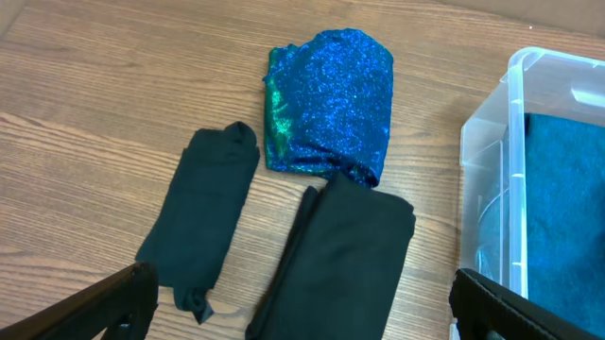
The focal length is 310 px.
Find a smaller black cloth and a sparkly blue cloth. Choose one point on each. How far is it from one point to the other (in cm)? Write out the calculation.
Smaller black cloth: at (204, 212), depth: about 36.4 cm
Sparkly blue cloth: at (330, 99), depth: about 36.7 cm
Offset in the image plane: about 20.1 cm
Depth offset = 36.7 - 36.4 = 0.3 cm
Straight-line distance = sqrt(offset in the image plane^2 + depth offset^2) = sqrt(20.1^2 + 0.3^2) = 20.1 cm
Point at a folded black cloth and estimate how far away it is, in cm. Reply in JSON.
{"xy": [341, 255], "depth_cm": 33.1}
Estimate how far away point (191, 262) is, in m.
0.344
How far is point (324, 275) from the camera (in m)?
0.325
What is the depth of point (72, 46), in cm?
46.2
